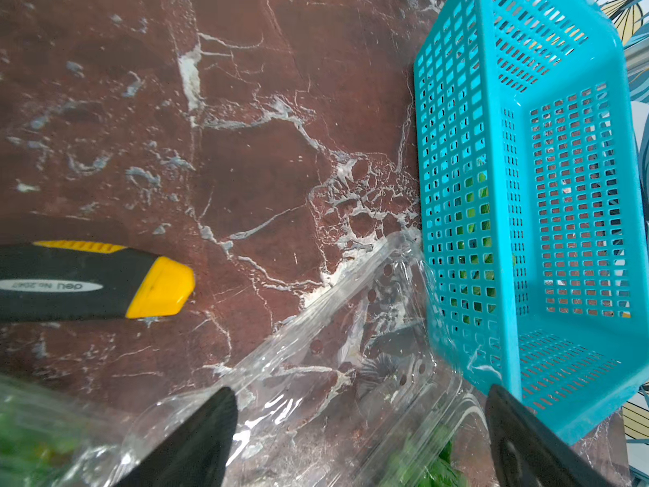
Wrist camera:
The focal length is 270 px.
Moving the teal basket at x=535, y=244 the greatest distance sideways to touch a side border, which border, right or left, would it touch? Left
To shove the teal basket at x=535, y=244 toward the middle of the image, which side of it do you press on, right or left? Right
